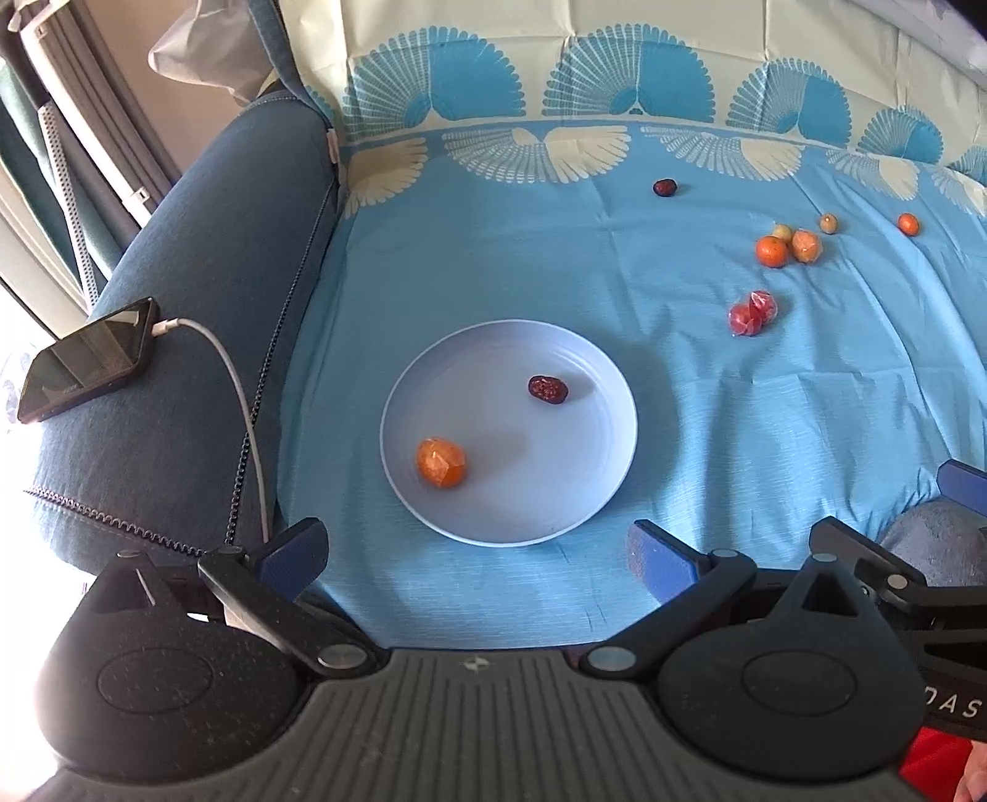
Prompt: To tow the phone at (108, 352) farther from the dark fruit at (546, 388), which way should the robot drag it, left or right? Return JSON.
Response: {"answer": "left"}

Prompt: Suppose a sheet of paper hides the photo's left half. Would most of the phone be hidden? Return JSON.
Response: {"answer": "yes"}

